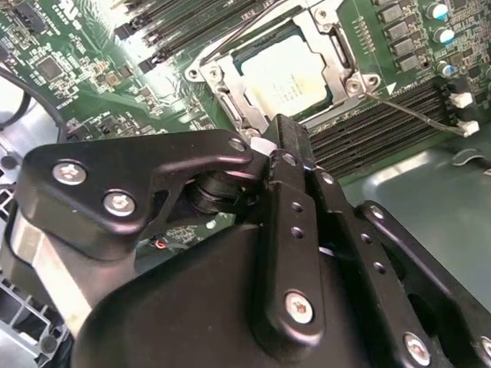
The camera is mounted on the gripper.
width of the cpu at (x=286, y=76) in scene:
49 mm
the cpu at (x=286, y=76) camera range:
208 mm
